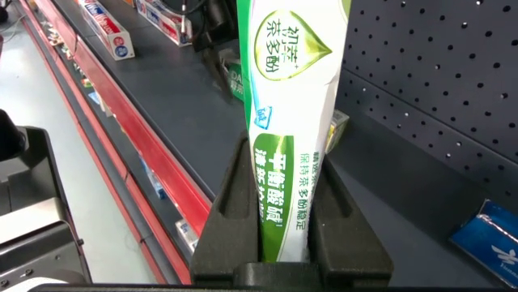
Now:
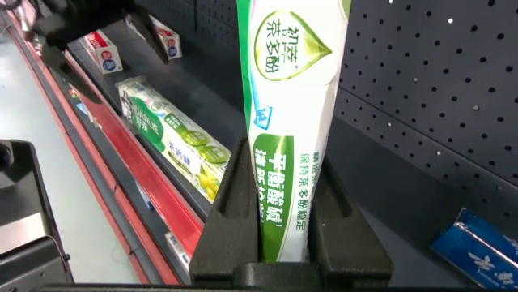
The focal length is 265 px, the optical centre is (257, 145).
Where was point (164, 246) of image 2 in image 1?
[174, 235]
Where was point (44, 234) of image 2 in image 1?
[59, 218]
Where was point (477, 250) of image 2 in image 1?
[502, 243]
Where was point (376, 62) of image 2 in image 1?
[396, 47]
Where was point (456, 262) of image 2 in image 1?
[477, 255]
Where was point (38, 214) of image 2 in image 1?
[52, 199]
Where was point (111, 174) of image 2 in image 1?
[122, 163]
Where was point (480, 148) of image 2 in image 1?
[506, 138]
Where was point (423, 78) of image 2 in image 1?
[446, 64]
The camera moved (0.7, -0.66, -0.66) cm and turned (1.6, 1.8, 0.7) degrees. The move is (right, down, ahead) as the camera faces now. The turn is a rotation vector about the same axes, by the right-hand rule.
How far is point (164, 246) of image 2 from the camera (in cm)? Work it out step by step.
Same point in image 1: (174, 235)
Lens distortion: small
Without the rotation = (174, 235) rotated by (-1.6, -1.8, -0.7) degrees = (165, 245)
Disparity in x = 165 − 164 = 1 px, too small to triangulate
Depth by eye ≈ 66.6 cm
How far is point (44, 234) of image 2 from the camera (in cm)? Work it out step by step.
Same point in image 1: (59, 218)
Lens distortion: small
Without the rotation = (59, 218) rotated by (-1.6, -1.8, -0.7) degrees = (45, 230)
Disparity in y = 230 − 234 = -4 px, too small to triangulate
Depth by eye ≈ 39.1 cm
